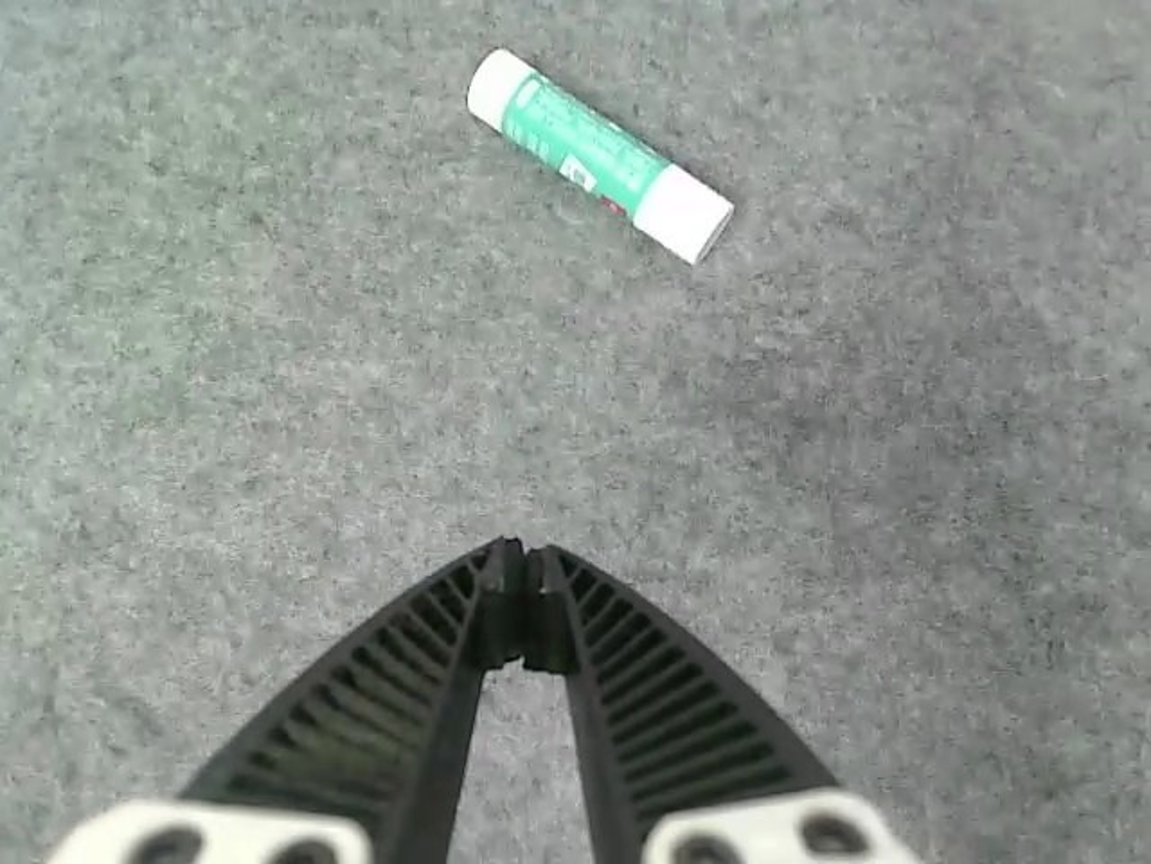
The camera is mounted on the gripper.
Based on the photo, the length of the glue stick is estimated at 9 cm.
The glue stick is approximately 2 cm in width.
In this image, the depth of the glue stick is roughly 23 cm.
